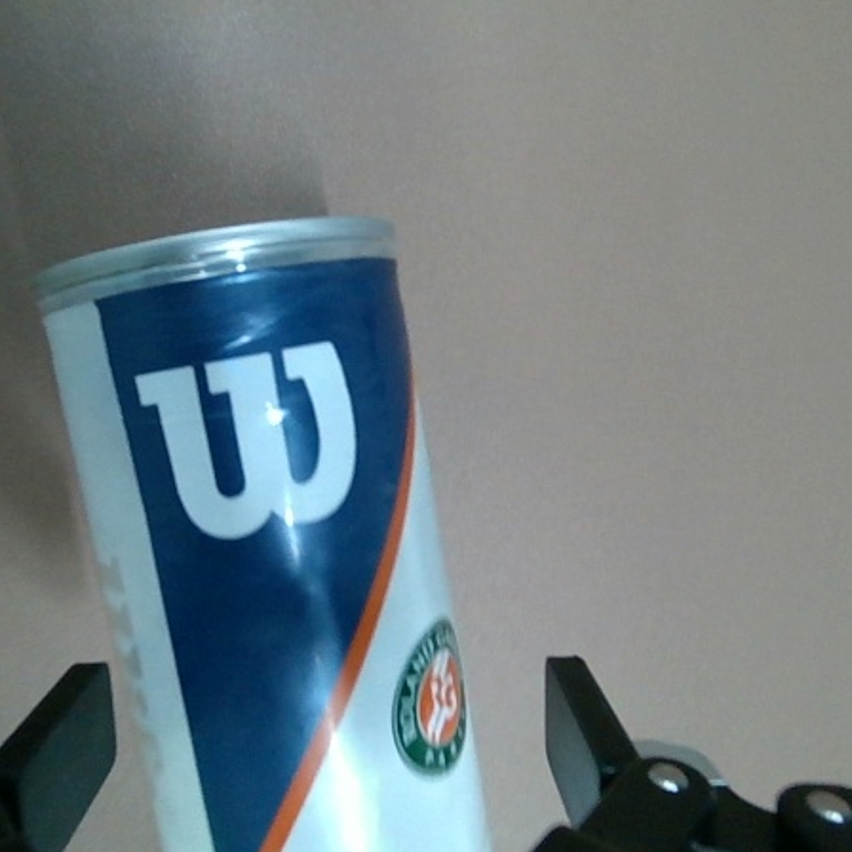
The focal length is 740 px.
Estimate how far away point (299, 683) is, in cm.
12.1
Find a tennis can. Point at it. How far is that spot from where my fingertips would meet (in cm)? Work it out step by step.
Where the fingertips would meet: pixel (330, 674), depth ~ 16.4 cm
Tennis can: pixel (267, 573), depth ~ 12.0 cm
Forward = object depth - fingertip depth = 12.0 - 16.4 = -4.4 cm
Right of the fingertips ~ -0.7 cm
Down from the fingertips ~ -3.2 cm
Straight-line distance = sqrt(forward**2 + right**2 + down**2) = sqrt((-4.4)**2 + (-0.7)**2 + (-3.2)**2) = 5.5 cm
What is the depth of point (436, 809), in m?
0.13
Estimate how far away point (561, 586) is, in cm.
22.5
